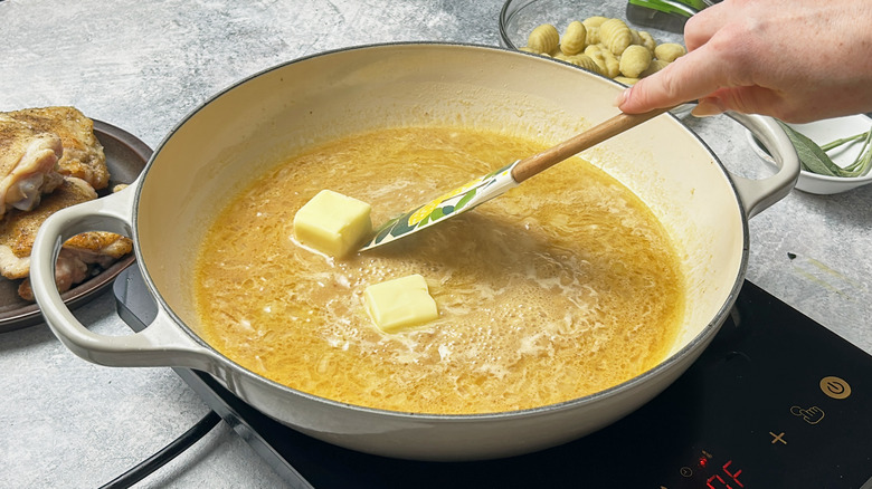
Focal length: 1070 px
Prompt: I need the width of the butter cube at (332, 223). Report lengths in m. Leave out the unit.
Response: 0.039

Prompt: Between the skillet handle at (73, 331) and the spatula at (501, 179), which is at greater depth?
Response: spatula

